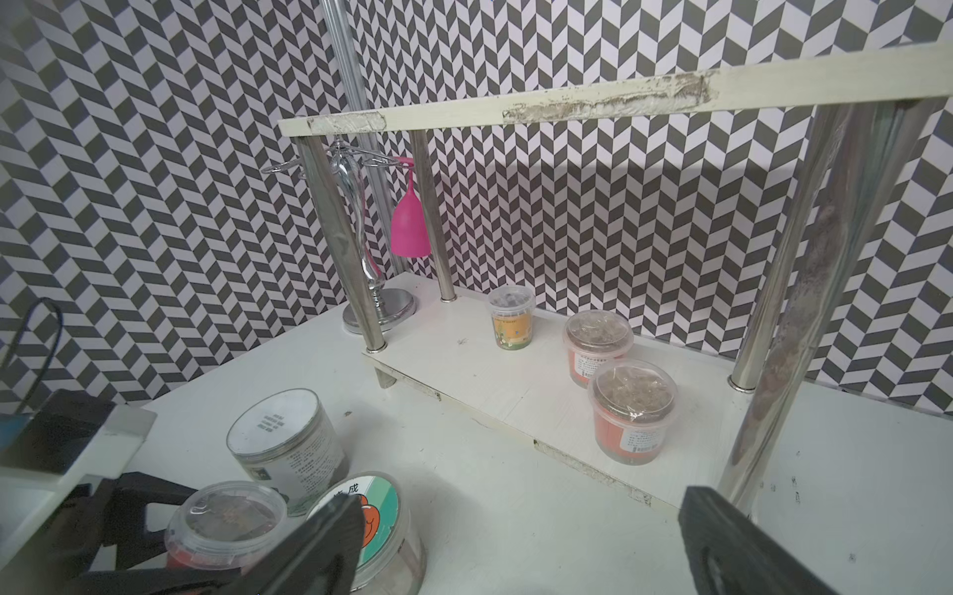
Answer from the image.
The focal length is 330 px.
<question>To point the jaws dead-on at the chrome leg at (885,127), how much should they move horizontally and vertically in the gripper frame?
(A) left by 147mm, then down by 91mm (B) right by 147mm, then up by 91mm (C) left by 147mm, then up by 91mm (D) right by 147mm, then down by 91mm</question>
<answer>B</answer>
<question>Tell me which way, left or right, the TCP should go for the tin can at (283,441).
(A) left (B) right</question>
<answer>A</answer>
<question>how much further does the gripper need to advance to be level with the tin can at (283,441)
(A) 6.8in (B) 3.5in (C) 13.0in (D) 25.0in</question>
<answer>A</answer>
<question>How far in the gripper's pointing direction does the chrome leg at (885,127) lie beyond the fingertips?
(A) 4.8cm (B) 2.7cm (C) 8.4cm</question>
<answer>C</answer>
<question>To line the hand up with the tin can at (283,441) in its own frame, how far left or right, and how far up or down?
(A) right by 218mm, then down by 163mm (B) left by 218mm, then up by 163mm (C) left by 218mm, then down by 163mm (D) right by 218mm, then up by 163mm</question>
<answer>C</answer>
